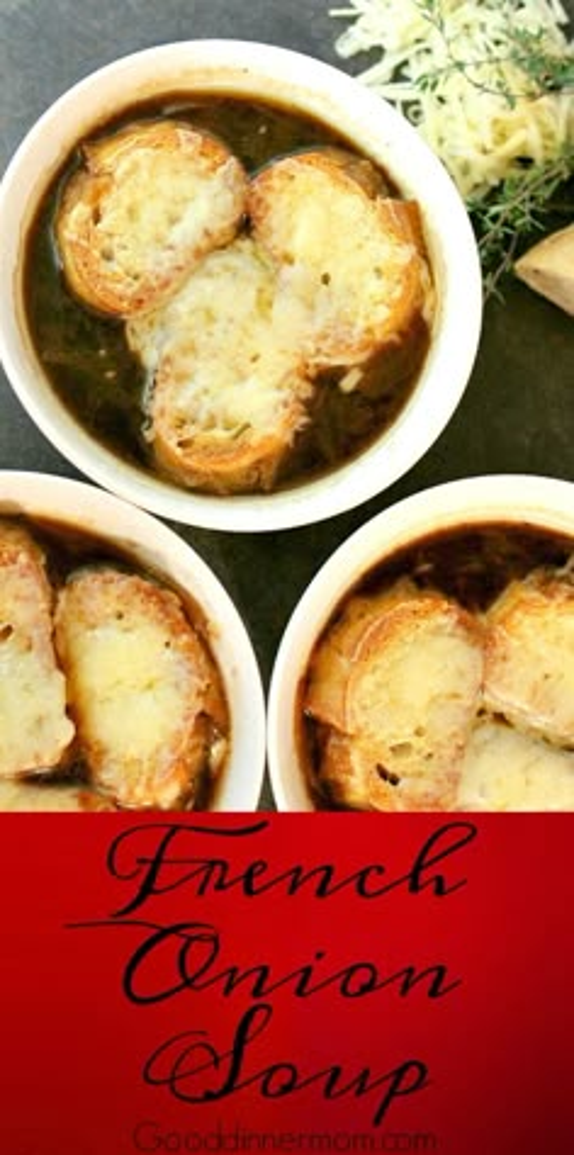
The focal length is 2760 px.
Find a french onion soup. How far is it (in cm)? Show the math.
Pixel: (229, 293)
Endpoints: (49, 190), (404, 399)
Size in the image = sqrt((404 - 49)**2 + (399 - 190)**2) = 412 px
Actual size ~ 11.0 cm
Depth = focal length * actual size / size in the image = 2760 * 11.0 / 412 = 73.7 cm
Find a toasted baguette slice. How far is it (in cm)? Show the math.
Pixel: (222, 375)
Endpoints: (220, 251), (224, 492)
Size in the image = sqrt((224 - 220)**2 + (492 - 251)**2) = 241 px
Actual size ~ 6.4 cm
Depth = focal length * actual size / size in the image = 2760 * 6.4 / 241 = 73.3 cm
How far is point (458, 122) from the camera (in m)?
0.781
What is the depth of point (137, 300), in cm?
72.9
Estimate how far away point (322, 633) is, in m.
0.736
